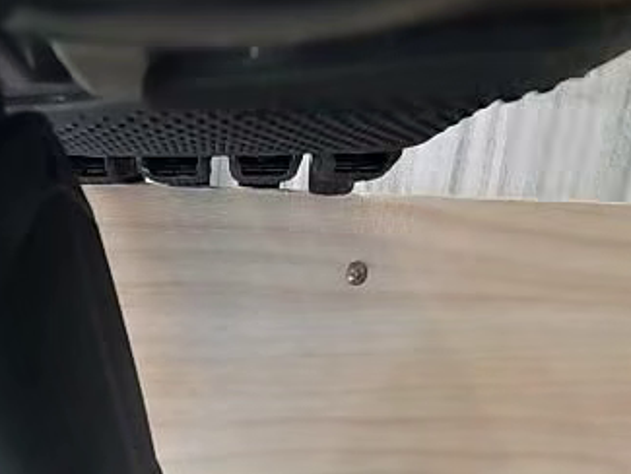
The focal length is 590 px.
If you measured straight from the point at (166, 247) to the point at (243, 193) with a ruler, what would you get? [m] 0.031 m.
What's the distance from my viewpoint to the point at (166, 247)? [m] 0.180 m.
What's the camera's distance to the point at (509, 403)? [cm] 23.8 cm.
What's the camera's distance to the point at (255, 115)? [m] 0.070 m.
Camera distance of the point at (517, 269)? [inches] 9.4 in.
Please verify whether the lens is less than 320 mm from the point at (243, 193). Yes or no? Yes.
